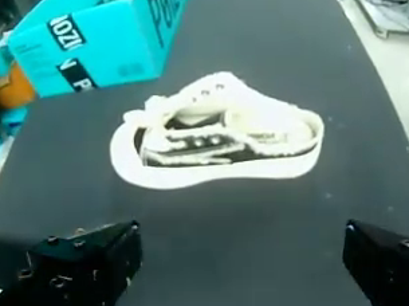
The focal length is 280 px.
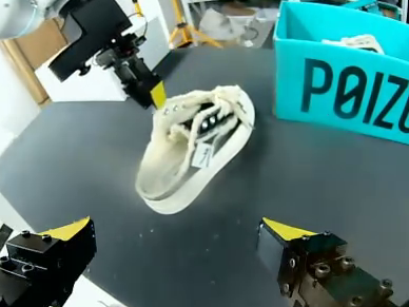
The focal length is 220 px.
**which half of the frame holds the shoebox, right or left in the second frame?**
right

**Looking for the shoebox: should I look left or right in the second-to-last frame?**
left

